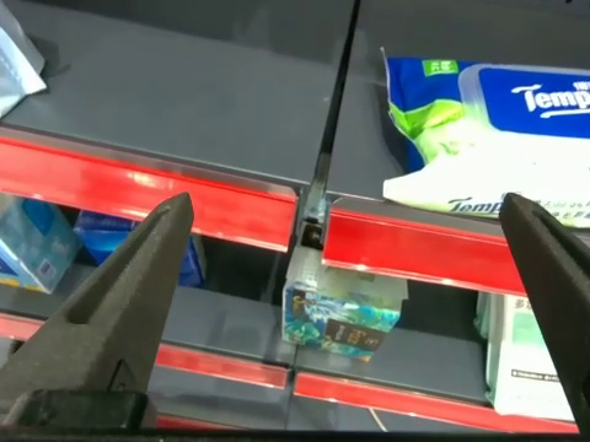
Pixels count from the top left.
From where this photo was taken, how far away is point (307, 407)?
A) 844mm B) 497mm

A)

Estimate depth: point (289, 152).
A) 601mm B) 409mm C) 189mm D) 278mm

D)

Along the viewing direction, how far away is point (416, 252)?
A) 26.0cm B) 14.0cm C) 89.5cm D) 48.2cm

A)

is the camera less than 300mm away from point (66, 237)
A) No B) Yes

A)

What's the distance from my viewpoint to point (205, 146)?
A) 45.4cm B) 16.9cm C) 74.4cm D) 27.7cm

D)

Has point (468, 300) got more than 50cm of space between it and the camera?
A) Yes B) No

A)

